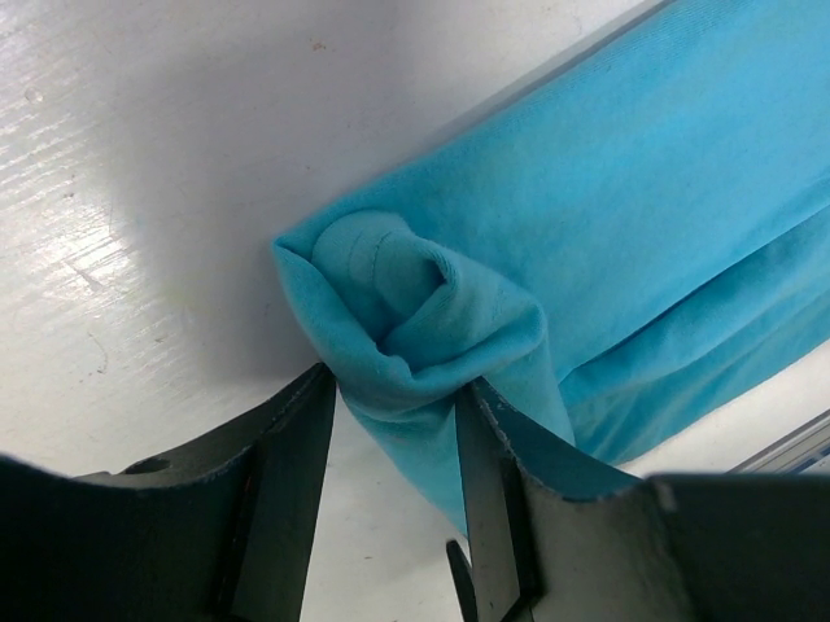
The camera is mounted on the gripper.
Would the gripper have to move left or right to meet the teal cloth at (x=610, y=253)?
right
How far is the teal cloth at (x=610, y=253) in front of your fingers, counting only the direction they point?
39mm
